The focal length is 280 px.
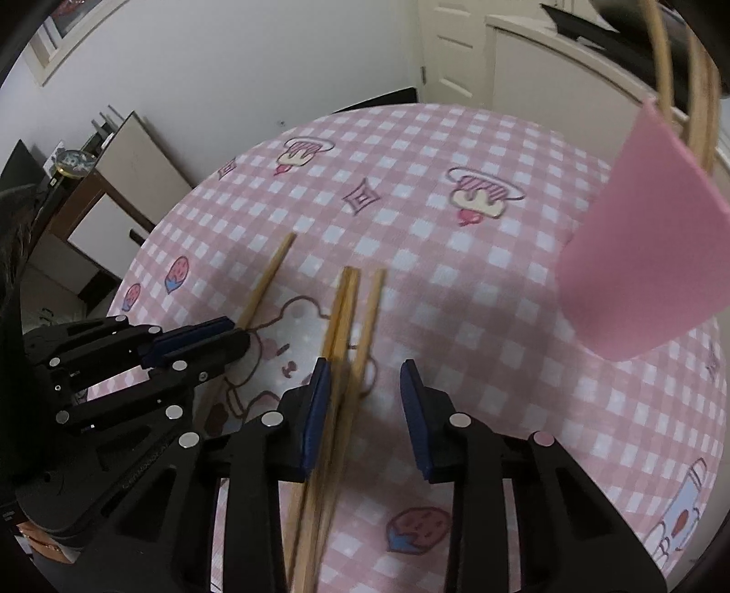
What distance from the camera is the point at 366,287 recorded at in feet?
0.49

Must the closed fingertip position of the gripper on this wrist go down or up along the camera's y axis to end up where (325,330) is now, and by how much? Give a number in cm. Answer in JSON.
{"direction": "up", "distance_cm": 1.9}

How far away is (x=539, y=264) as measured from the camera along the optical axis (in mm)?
136

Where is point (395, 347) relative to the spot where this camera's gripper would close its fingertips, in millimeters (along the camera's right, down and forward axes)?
(14, -12, 5)

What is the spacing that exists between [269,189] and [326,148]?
5.9 centimetres

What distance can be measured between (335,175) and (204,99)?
52.29 inches

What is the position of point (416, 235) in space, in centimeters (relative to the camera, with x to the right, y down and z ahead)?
(3.0, -3.6, 15.8)

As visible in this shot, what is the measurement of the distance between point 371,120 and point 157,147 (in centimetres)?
129.3

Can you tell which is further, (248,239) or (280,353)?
(248,239)

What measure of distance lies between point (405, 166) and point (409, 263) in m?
0.08

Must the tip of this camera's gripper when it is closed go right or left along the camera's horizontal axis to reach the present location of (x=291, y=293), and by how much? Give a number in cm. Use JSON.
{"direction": "left", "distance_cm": 4.2}

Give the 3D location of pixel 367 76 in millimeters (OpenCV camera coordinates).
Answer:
(17, -1175, 1164)

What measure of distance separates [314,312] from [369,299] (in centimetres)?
3.1

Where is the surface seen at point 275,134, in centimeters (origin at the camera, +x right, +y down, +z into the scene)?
(-47.4, -87.1, 128.1)

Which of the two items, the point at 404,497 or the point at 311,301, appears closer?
the point at 404,497

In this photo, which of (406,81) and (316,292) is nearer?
(316,292)

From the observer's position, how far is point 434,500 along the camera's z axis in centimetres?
10.0

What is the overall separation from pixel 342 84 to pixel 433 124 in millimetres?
1375

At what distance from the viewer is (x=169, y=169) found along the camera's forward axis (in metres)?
0.99

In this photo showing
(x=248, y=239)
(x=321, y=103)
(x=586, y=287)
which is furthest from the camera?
(x=321, y=103)

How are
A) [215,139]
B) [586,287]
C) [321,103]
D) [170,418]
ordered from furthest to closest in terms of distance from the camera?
1. [321,103]
2. [215,139]
3. [586,287]
4. [170,418]

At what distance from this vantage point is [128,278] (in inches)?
8.04

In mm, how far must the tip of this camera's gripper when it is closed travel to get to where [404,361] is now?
19

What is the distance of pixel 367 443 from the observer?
11.8cm

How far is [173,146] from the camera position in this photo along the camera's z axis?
1.02 m

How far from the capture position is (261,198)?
20.0 centimetres

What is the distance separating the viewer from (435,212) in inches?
6.40
